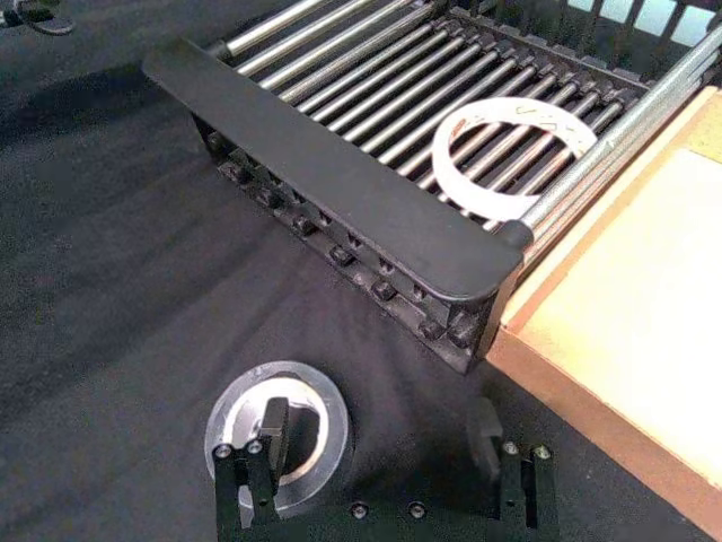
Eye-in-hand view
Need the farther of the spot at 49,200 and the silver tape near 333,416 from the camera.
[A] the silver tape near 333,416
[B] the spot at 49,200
[B] the spot at 49,200
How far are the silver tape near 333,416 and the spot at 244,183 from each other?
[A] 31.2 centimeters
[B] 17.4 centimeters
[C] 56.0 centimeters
[B] 17.4 centimeters
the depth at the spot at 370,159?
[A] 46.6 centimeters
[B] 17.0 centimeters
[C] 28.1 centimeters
[B] 17.0 centimeters
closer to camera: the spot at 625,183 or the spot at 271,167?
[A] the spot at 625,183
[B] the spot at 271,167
[B] the spot at 271,167
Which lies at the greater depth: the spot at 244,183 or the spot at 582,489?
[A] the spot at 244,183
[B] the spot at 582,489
[A] the spot at 244,183
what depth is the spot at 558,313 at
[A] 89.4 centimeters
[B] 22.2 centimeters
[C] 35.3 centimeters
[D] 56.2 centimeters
[B] 22.2 centimeters
